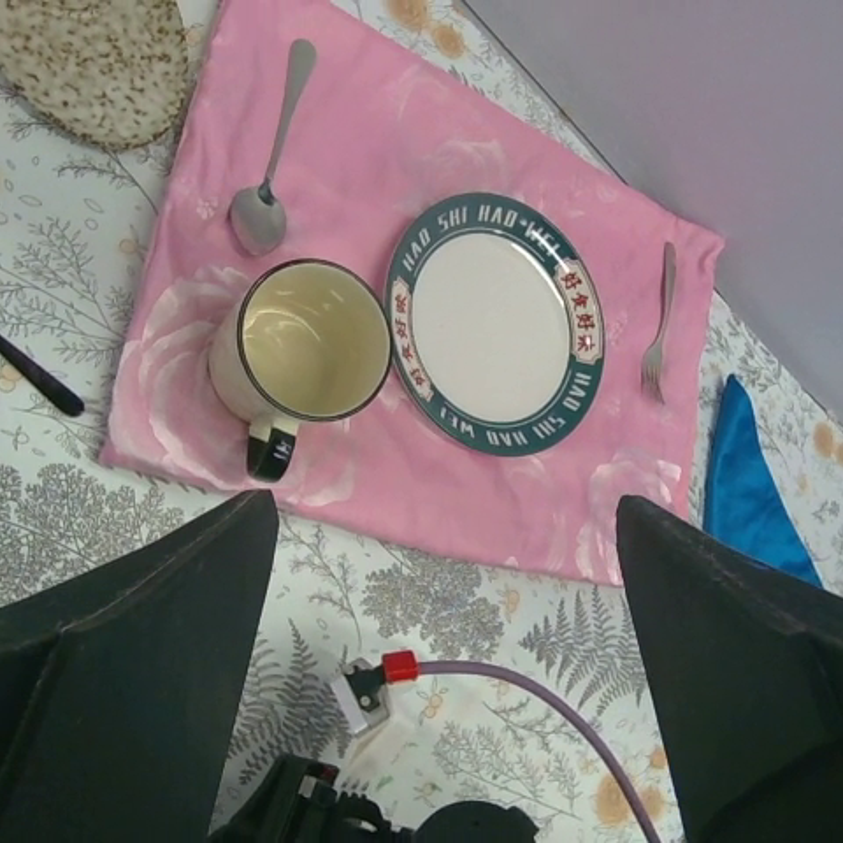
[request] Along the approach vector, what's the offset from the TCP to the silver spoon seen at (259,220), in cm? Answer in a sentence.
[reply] In the pointing direction, the distance still to close between the jaws and the silver spoon seen at (259,220) is 30.0 cm.
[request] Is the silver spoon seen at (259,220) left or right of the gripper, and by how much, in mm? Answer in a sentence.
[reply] The TCP must translate sideways to align with the silver spoon seen at (259,220), by 122 mm left.
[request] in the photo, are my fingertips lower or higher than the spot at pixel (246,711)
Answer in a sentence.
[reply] The fingertips are higher in the photo.
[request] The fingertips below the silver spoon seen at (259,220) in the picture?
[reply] Yes.
